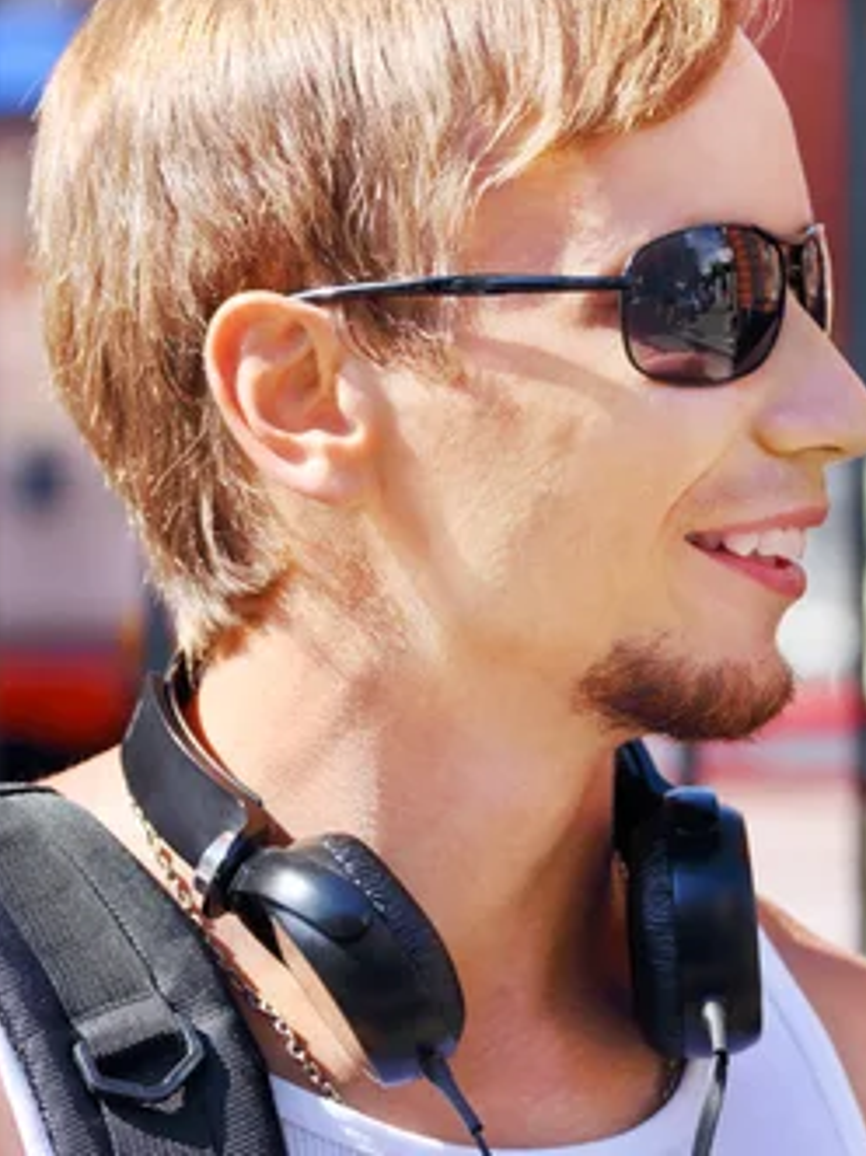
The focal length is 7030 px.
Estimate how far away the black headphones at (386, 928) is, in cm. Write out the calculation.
Endpoints: (133, 800), (756, 908)
Actual size ≈ 16.2 cm
Apparent size = sqrt((756 - 133)^2 + (908 - 800)^2) = 632 px
Distance = focal length * actual size / apparent size = 7030 * 16.2 / 632 = 180.2 cm
